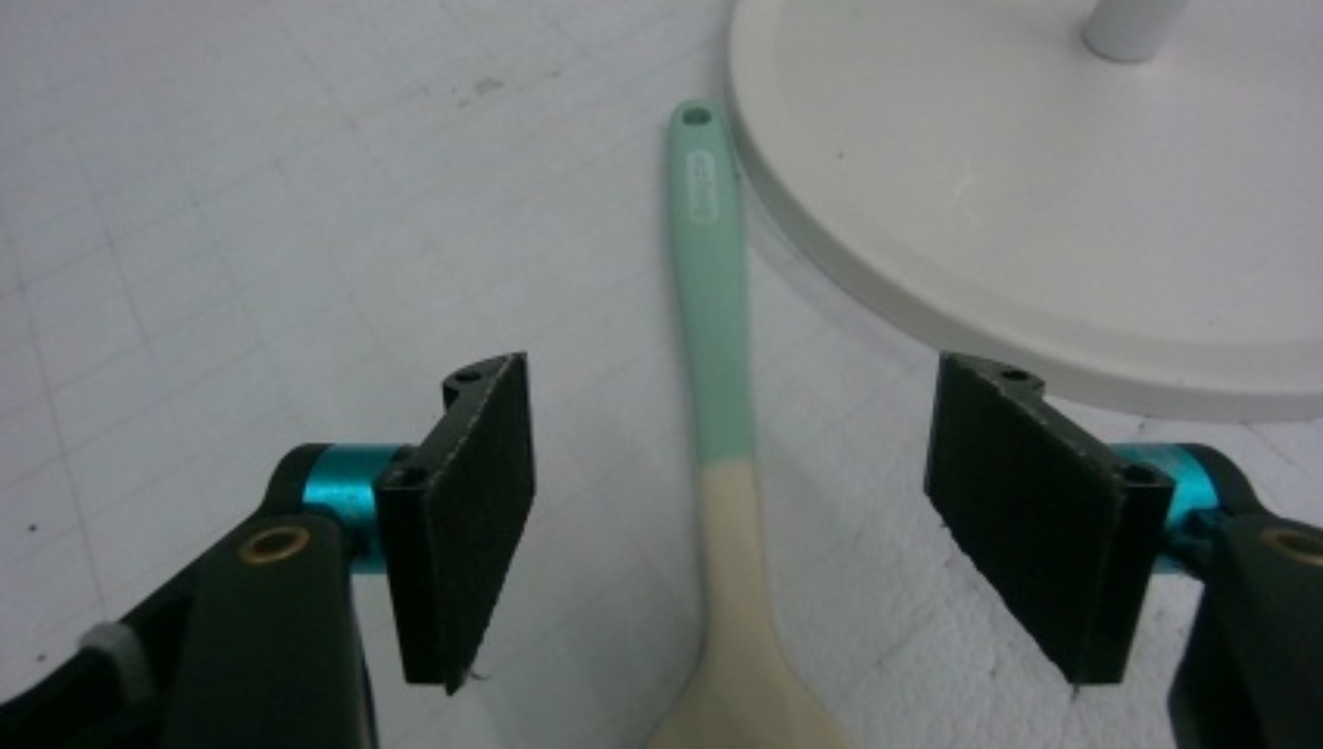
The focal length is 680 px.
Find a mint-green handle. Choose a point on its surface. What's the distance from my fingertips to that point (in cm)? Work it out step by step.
Where the fingertips would meet: pixel (715, 413), depth: about 11.2 cm
Mint-green handle: pixel (703, 220), depth: about 16.7 cm
Forward = object depth - fingertip depth = 16.7 - 11.2 = 5.5 cm
Right of the fingertips: about 0.1 cm
Down from the fingertips: about -4.4 cm
Straight-line distance = sqrt(forward^2 + right^2 + down^2) = sqrt(5.5^2 + 0.1^2 + (-4.4)^2) = 7.0 cm
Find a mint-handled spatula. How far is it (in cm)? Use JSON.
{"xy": [747, 709], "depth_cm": 11.7}
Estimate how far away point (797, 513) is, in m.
0.136
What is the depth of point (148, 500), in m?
0.146
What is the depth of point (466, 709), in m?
0.123
